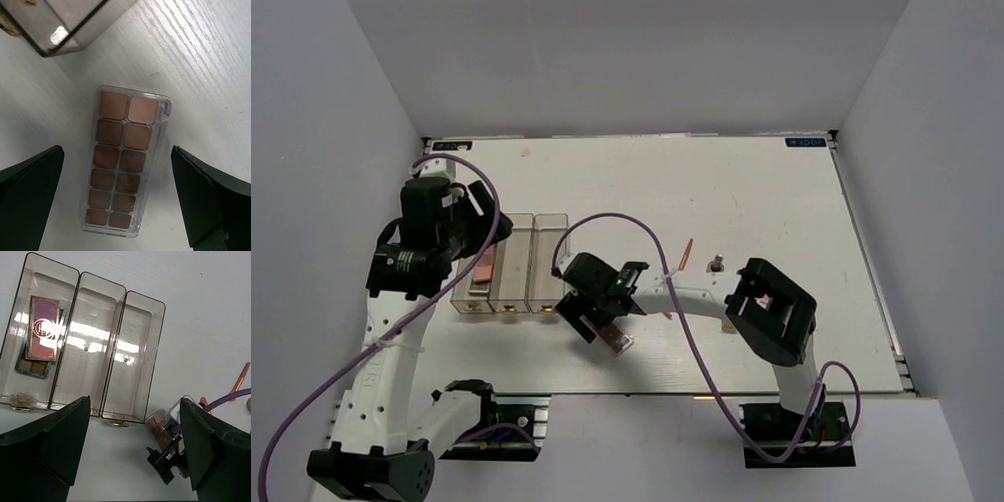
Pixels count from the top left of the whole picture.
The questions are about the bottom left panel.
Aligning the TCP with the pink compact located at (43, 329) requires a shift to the left.
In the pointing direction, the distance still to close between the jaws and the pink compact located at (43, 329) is 194mm.
